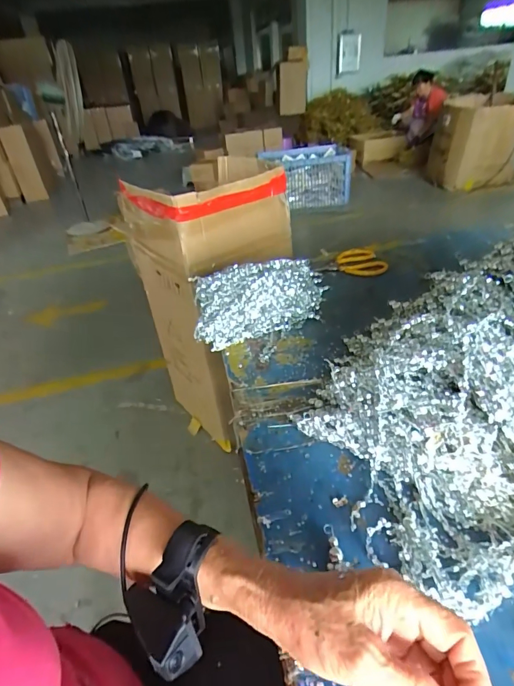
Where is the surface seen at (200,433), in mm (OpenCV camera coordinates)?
(-207, 335, 1398)

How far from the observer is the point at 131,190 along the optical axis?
100.4 centimetres

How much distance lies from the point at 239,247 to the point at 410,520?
75.7 cm

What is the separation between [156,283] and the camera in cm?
113.8

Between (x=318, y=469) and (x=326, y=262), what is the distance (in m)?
0.53

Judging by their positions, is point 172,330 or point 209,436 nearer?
point 172,330

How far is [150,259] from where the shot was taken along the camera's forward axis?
1.12 m

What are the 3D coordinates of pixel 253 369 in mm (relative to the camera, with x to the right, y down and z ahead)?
(-5, 39, 552)

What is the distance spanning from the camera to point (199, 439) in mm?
1377

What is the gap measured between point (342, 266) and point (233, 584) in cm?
65.5

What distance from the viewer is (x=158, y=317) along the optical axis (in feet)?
4.06

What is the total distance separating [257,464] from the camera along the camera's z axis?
1.351ft

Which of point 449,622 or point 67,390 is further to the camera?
point 67,390

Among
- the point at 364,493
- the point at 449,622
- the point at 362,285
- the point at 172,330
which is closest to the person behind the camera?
the point at 449,622

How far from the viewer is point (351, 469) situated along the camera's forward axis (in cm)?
40.1

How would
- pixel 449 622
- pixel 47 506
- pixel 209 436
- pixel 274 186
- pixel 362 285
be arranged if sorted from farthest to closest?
pixel 209 436 > pixel 274 186 > pixel 362 285 > pixel 47 506 > pixel 449 622

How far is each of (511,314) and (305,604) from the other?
30.5 cm

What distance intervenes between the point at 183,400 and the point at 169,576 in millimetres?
1178

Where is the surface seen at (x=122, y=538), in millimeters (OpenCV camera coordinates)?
(-113, 163, 316)

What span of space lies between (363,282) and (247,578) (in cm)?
60.0

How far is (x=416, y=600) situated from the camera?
214 mm

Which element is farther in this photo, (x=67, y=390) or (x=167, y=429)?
(x=67, y=390)

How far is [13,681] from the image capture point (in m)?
0.18
